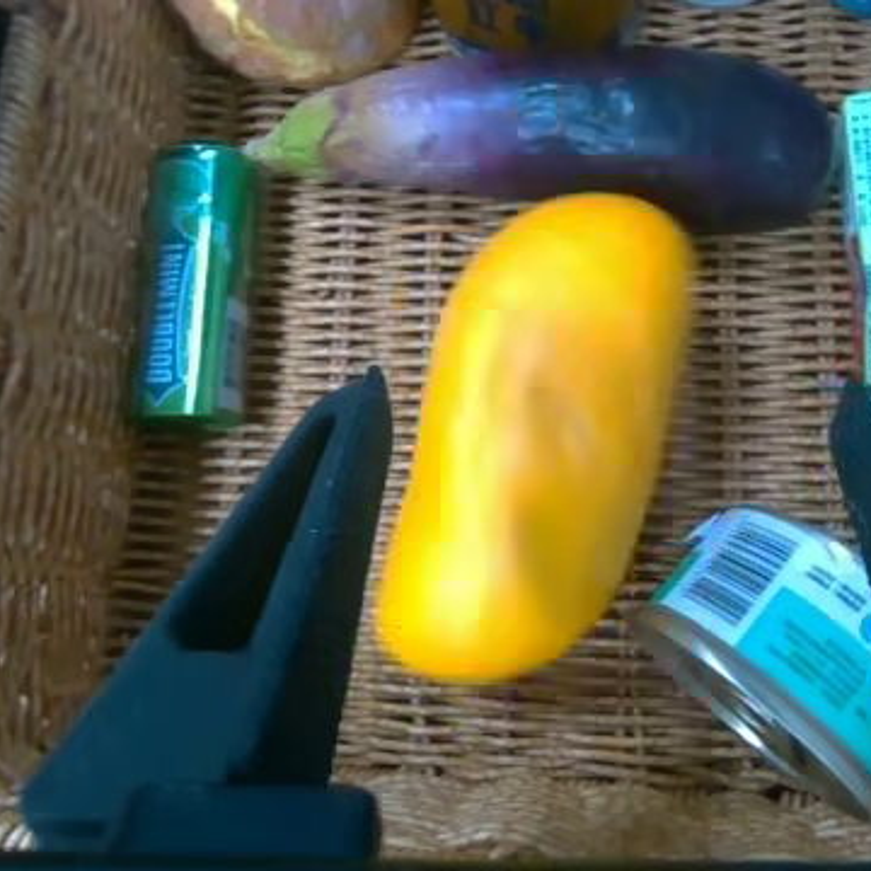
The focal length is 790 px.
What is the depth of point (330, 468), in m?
0.11
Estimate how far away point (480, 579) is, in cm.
16.2
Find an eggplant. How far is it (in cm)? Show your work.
Position in the image: (557, 122)
Edges: (330, 87), (830, 162)
Apparent span = √((830 - 330)² + (162 - 87)²) = 506 px
Real span ≈ 14.1 cm
Distance from the camera = focal length × real span / apparent span = 790 × 14.1 / 506 = 22.0 cm
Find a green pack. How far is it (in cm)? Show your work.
Position in the image: (189, 277)
Edges: (185, 425), (206, 143)
Apparent span = √((206 - 185)² + (425 - 143)²) = 283 px
Real span ≈ 8.5 cm
Distance from the camera = focal length × real span / apparent span = 790 × 8.5 / 283 = 23.7 cm
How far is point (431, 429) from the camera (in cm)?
17.8
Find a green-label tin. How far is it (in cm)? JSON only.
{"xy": [799, 642], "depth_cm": 15.2}
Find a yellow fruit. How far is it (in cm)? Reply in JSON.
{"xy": [535, 436], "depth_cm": 16.8}
